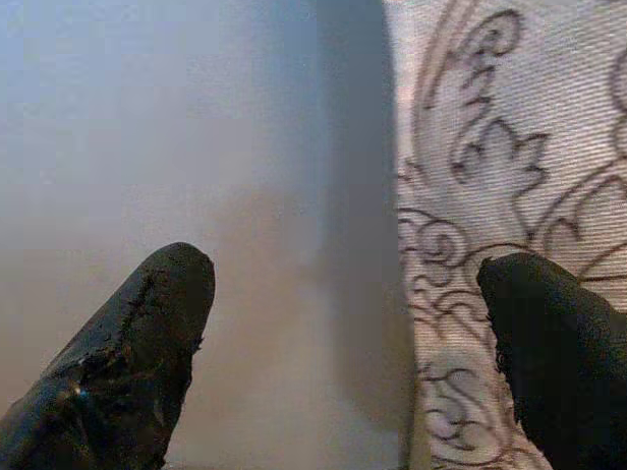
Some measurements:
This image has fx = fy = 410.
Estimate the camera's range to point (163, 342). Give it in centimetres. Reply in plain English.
The distance from the camera to point (163, 342) is 7.2 cm.
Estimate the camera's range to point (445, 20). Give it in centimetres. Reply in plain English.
The distance from the camera to point (445, 20) is 12.1 cm.
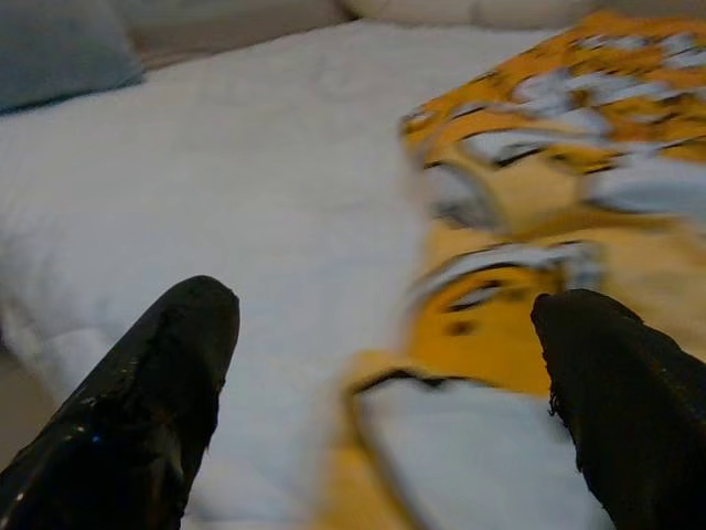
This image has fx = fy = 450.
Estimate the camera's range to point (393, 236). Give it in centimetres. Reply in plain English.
The distance from the camera to point (393, 236) is 40.3 cm.
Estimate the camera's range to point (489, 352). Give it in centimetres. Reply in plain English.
The distance from the camera to point (489, 352) is 24.0 cm.
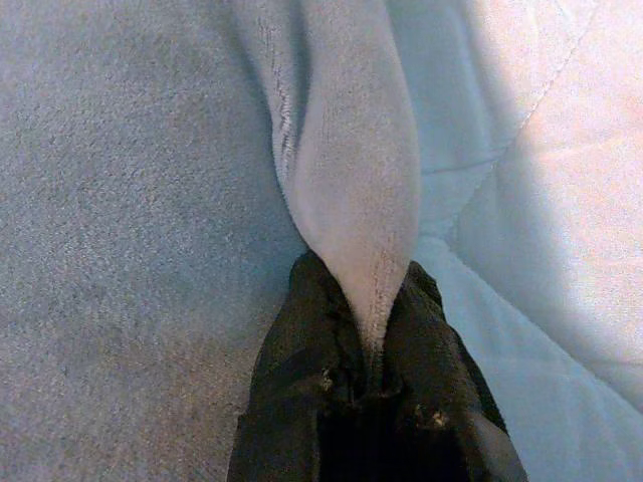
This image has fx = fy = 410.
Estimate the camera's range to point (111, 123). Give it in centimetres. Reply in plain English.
The distance from the camera to point (111, 123) is 8.8 cm.
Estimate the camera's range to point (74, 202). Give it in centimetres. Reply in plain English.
The distance from the camera to point (74, 202) is 8.4 cm.
